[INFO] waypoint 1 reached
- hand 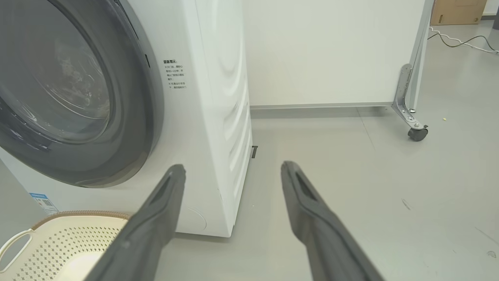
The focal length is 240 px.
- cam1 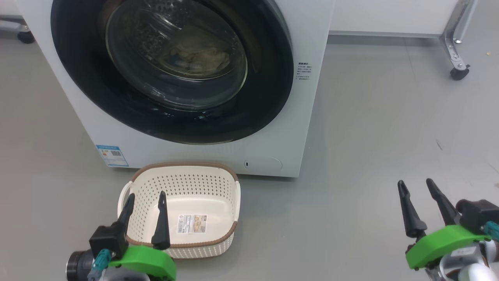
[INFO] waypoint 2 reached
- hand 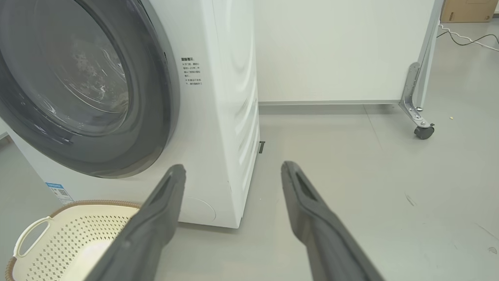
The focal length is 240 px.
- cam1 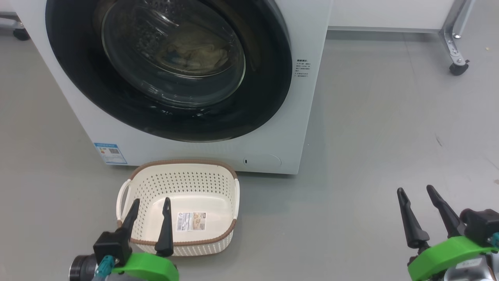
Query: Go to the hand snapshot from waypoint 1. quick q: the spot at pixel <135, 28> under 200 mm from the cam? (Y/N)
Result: N
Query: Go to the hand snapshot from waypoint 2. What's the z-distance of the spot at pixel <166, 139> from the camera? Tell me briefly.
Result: That's 435 mm.
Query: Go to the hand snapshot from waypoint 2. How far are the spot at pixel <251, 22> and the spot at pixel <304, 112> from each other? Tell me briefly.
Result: Straight line: 595 mm.
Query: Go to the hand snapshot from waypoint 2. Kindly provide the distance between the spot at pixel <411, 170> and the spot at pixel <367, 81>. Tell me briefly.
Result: Roughly 389 mm.
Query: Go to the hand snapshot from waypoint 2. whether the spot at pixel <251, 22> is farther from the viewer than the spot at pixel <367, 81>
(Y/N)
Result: N
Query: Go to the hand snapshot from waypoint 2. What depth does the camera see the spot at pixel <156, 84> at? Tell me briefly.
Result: It's roughly 373 mm from the lens.
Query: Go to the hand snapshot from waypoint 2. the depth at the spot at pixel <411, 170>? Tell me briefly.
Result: It's about 801 mm away.
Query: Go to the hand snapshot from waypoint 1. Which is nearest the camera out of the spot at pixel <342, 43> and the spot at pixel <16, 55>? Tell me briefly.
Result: The spot at pixel <16, 55> is the nearer one.
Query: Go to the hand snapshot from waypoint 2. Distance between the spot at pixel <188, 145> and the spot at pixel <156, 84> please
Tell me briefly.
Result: roughly 153 mm
